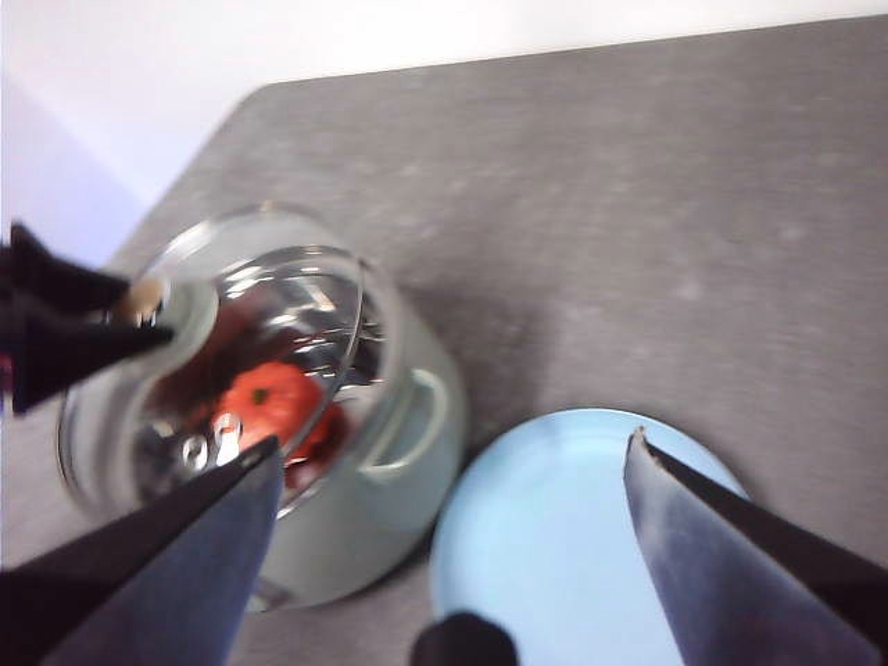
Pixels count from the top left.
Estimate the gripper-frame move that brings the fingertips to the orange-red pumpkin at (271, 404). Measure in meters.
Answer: Left by 0.128 m, down by 0.134 m, forward by 0.275 m.
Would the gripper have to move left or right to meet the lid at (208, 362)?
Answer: Left.
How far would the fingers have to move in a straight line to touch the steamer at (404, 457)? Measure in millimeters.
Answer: About 223 mm.
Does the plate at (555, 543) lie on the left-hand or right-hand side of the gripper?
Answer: Right.
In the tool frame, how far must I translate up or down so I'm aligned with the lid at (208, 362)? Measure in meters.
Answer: Down by 0.129 m.
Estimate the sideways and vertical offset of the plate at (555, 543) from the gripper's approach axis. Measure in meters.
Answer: Right by 0.067 m, down by 0.207 m.
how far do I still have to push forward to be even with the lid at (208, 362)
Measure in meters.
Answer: About 0.335 m.
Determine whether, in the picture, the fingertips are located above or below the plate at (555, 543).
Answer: Above.
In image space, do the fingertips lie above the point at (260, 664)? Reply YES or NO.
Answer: YES.
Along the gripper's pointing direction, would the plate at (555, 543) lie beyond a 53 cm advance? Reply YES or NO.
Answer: NO.
